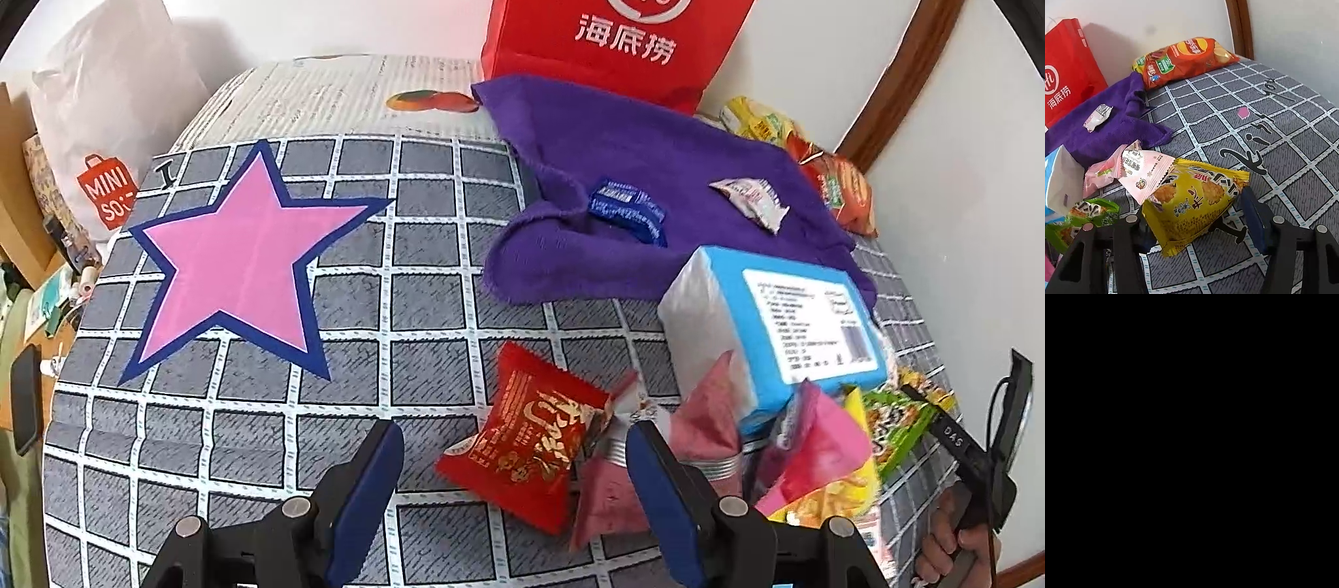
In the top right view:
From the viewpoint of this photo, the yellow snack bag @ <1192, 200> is 82 millimetres away.
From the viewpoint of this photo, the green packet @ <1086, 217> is 100 millimetres away.
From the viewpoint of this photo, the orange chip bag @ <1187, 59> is 269 millimetres away.
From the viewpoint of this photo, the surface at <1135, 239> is 62 millimetres away.
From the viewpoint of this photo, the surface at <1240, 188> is 103 millimetres away.
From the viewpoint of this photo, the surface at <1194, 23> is 383 millimetres away.
